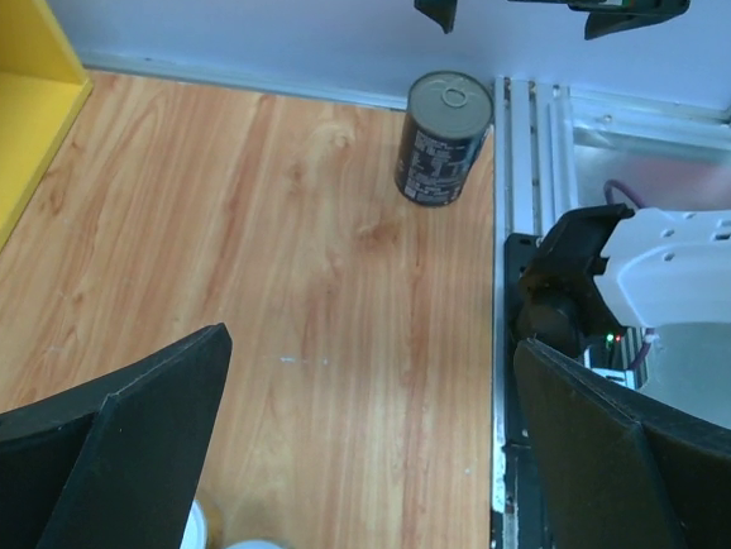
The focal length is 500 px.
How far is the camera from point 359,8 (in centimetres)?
51.4

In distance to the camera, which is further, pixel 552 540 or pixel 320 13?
pixel 320 13

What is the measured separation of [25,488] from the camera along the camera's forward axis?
6.3 cm

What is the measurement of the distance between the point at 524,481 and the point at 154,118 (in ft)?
1.638

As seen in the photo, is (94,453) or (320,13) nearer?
(94,453)

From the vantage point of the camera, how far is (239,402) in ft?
1.332

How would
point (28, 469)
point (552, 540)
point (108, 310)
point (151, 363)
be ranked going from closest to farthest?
point (28, 469)
point (151, 363)
point (552, 540)
point (108, 310)

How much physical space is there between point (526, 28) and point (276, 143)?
0.291 meters

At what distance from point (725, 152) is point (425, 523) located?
0.528 metres

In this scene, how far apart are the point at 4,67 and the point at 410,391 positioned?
0.521m

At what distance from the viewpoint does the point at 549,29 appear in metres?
0.517

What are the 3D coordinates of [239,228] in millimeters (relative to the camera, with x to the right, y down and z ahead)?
(-120, -44, 474)

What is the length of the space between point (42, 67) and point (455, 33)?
1.406ft

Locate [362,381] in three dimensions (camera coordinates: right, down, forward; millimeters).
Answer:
(-3, 91, 420)

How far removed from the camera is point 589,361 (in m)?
0.442

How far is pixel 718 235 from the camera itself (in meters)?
0.257

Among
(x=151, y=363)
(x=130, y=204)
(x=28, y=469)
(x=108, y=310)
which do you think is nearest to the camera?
(x=28, y=469)

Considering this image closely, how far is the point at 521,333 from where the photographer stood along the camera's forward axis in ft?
1.392

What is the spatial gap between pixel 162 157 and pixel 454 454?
1.304 ft

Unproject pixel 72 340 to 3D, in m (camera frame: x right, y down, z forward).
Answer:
(-0.248, 0.056, 0.418)

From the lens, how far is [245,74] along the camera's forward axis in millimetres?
579

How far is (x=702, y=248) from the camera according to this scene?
0.845ft

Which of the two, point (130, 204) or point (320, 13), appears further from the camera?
point (320, 13)
